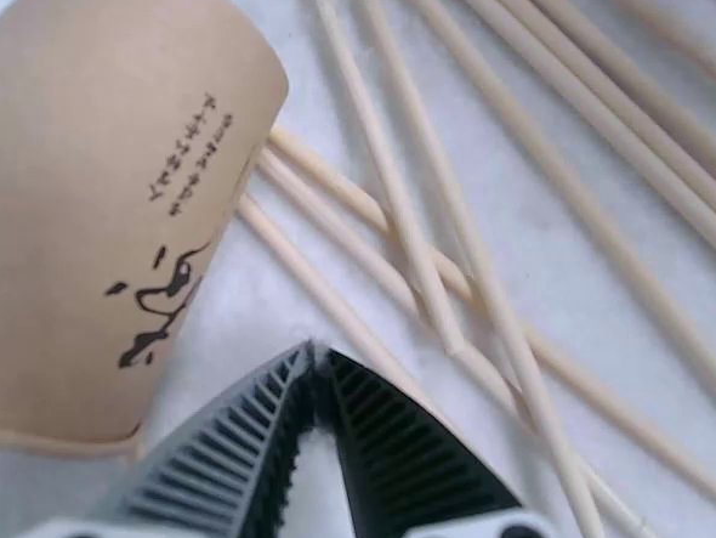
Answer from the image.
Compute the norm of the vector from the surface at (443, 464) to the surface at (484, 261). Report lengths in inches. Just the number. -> 2
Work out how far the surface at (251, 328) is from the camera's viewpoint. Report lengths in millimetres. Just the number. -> 136
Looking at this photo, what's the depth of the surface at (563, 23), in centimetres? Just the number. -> 13
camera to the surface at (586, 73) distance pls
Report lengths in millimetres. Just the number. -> 133
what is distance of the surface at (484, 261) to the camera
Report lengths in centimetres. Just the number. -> 13
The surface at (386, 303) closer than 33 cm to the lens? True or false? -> true
